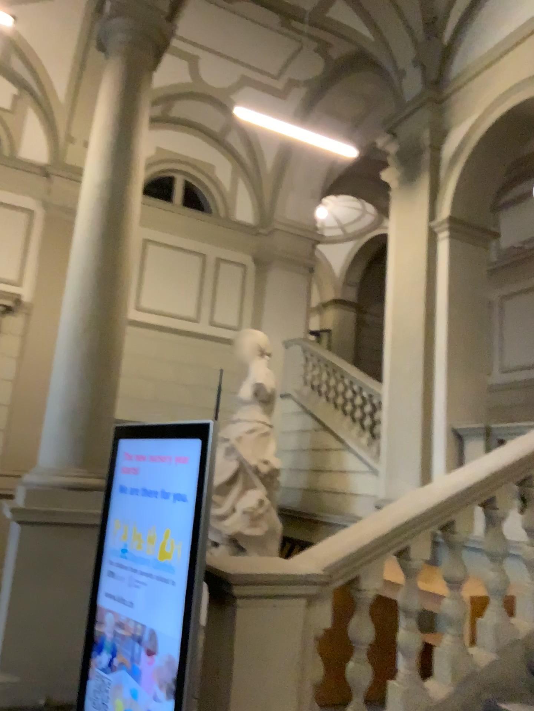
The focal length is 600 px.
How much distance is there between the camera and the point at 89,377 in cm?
477

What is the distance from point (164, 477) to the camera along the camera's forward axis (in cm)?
232

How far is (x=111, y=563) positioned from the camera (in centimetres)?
251

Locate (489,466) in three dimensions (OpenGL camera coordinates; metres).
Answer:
(1.11, -0.57, -3.02)

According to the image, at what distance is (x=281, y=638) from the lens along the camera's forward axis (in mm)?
2324

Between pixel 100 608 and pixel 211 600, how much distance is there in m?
0.54

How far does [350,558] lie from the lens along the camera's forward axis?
8.34 ft

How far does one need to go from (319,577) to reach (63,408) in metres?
2.81

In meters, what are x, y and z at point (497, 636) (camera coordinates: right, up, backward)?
(1.16, -1.42, -3.02)

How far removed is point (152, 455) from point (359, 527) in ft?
3.13

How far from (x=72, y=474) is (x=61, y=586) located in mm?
776

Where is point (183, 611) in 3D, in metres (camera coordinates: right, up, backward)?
(-0.29, -0.89, -2.06)

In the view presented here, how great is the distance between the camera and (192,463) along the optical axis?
2.19 m

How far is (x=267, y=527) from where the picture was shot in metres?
2.66

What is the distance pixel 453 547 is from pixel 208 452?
4.75 ft

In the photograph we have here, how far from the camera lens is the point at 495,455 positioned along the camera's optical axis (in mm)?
3094

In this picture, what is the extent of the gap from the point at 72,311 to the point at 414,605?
3.32m

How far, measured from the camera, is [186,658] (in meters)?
2.01
